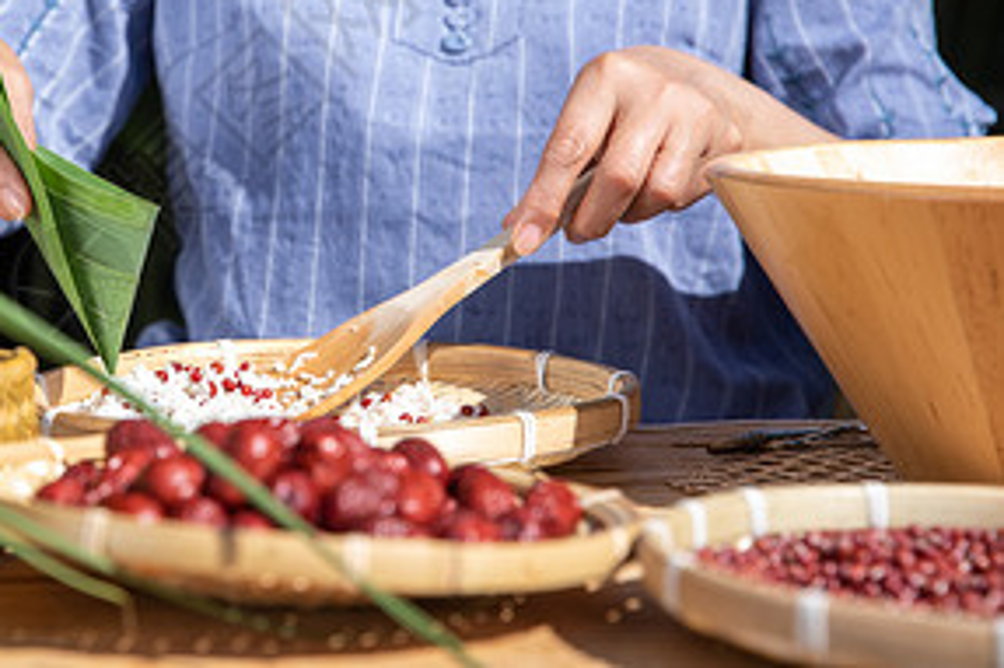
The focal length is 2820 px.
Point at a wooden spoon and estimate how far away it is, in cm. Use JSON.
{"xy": [400, 323], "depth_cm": 151.6}
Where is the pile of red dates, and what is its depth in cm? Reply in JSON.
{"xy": [313, 480], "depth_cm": 118.4}
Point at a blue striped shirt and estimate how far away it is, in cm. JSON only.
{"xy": [456, 15], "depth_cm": 186.3}
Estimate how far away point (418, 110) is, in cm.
185.4
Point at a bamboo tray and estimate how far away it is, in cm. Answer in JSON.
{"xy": [292, 554], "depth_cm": 112.8}
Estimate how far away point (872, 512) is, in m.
1.229
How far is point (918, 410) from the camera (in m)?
1.325
